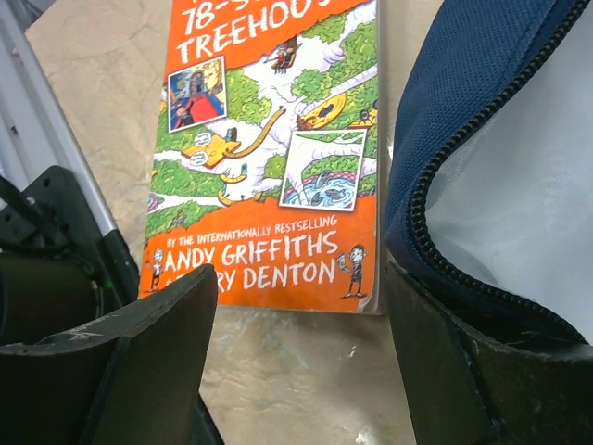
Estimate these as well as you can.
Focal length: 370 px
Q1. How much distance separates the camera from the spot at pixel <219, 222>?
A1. 0.185 meters

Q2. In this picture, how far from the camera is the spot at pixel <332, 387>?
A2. 0.181 meters

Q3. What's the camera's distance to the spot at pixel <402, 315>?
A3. 0.123 meters

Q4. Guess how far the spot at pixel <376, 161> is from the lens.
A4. 0.157 meters

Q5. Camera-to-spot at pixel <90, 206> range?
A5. 0.248 meters

